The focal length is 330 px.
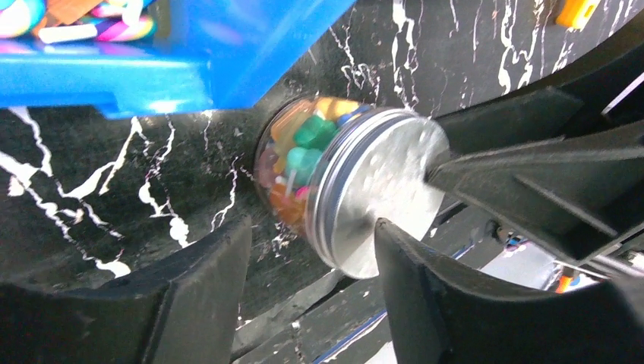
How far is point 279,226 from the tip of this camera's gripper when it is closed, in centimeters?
6.2

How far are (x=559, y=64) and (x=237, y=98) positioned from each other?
41.9cm

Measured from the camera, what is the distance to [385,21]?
0.20 m

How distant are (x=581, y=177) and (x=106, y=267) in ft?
0.71

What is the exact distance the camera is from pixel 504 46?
0.941 feet

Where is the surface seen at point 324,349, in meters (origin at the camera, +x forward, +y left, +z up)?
(0.295, -0.008, -0.148)

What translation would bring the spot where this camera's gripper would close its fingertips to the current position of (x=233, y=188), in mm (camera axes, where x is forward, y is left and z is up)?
(29, 42, 16)

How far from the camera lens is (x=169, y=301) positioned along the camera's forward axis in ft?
0.23

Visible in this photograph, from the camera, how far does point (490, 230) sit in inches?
16.59

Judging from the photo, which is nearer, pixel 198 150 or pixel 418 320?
pixel 418 320

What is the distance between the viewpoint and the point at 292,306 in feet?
0.82

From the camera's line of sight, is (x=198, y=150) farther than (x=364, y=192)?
Yes

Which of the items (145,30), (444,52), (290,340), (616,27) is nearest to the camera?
(145,30)

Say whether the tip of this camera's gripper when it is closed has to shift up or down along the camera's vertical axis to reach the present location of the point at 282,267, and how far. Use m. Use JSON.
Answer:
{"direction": "down", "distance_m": 0.038}

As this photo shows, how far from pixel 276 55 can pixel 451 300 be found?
0.07 meters

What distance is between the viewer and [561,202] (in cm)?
14.5

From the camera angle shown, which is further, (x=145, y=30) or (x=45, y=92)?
(x=145, y=30)

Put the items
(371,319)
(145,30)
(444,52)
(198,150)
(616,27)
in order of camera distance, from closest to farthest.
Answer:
(145,30), (198,150), (444,52), (371,319), (616,27)

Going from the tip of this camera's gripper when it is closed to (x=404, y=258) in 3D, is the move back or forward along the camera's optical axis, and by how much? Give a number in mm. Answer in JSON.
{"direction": "back", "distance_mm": 46}

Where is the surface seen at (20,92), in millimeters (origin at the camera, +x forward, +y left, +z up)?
(72, 66, 21)

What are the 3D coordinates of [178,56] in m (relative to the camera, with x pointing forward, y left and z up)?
(0.090, 0.038, 0.036)

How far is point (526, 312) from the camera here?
0.04 m

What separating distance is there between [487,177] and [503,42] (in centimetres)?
20.0

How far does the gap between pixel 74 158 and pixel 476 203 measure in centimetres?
17.7

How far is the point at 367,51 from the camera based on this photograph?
198 mm

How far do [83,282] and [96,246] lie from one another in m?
0.02

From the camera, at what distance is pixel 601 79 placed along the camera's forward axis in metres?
0.16
